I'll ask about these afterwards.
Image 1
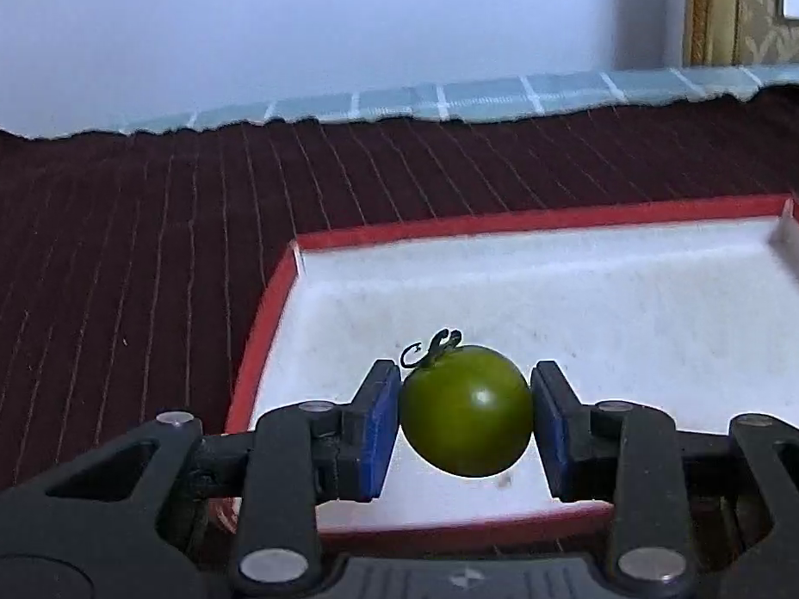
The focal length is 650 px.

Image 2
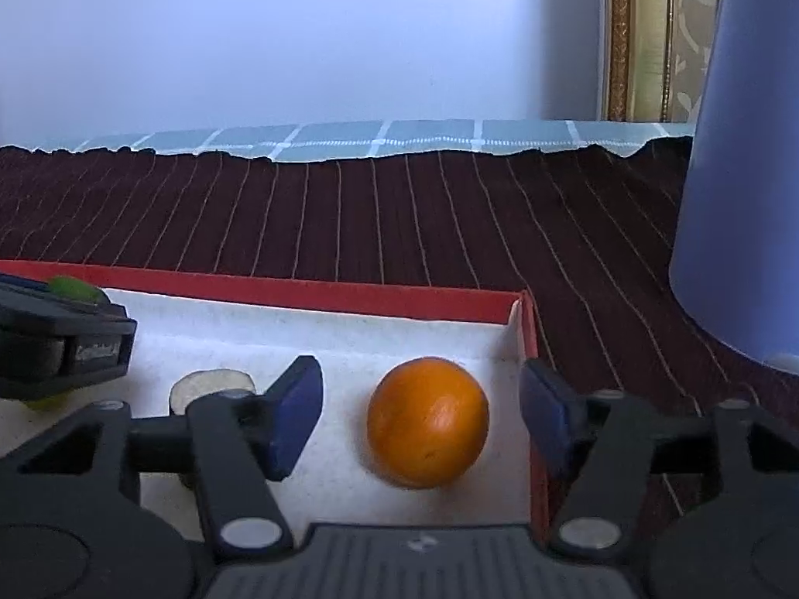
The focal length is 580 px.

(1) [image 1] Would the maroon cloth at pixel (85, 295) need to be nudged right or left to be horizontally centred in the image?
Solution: right
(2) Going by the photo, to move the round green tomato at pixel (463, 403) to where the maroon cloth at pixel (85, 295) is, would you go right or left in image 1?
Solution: left
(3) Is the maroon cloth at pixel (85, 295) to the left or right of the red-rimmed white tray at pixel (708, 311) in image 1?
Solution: left
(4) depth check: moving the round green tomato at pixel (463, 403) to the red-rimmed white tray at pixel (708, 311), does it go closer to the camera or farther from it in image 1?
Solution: farther
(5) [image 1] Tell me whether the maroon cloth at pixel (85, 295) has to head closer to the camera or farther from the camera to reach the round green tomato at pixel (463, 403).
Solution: closer
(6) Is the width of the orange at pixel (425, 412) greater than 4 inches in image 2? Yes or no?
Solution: no
